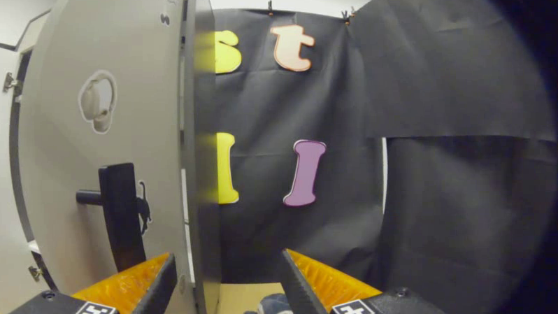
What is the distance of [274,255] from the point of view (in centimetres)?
90.5

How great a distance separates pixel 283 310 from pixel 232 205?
0.531 m

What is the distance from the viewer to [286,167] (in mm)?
900

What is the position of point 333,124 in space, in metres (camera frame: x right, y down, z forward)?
(0.237, -0.158, 0.937)

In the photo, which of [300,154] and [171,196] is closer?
[171,196]

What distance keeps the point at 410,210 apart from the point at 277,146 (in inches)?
22.96

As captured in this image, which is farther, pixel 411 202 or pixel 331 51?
pixel 331 51

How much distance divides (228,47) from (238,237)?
0.924 metres

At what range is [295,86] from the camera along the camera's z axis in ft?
2.968

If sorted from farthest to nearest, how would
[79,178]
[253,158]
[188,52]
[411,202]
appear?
[253,158]
[411,202]
[188,52]
[79,178]

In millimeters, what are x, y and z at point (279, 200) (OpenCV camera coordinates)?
(6, 198, 899)

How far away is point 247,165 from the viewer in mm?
869

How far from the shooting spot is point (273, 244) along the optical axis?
0.902 m

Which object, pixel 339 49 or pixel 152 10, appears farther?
pixel 339 49

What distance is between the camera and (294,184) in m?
0.908

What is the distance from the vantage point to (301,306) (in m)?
0.096

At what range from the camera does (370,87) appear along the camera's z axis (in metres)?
0.881

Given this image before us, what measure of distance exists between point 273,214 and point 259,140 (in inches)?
13.60

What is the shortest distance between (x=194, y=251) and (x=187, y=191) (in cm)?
11.5

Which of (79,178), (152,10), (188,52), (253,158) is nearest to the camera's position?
(79,178)

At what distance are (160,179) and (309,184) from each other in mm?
738

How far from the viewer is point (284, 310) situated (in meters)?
0.405

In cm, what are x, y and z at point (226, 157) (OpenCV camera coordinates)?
(-20.2, 0.3, 84.5)
